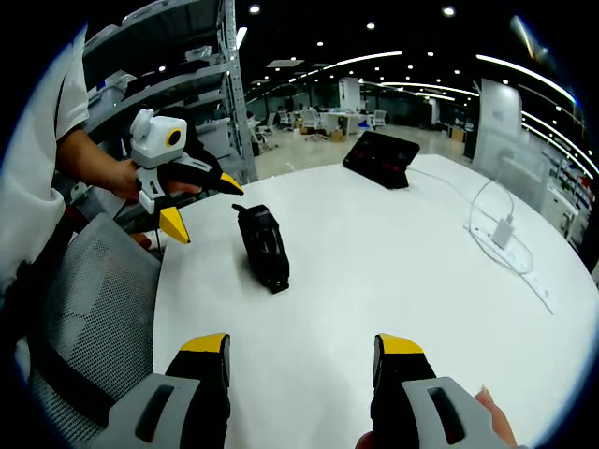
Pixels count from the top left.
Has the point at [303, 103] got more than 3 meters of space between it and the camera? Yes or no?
yes
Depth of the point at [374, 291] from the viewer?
23.1 centimeters
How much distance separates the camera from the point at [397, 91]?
411.7 centimeters
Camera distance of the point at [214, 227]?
38.1 centimeters
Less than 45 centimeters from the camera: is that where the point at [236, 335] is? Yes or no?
yes
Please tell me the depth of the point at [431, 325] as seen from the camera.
18.2 centimeters
